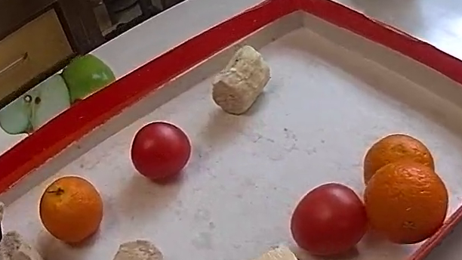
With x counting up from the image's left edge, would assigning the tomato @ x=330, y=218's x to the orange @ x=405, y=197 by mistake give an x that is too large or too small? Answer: too small
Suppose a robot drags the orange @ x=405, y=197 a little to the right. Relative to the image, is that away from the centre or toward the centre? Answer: away from the centre
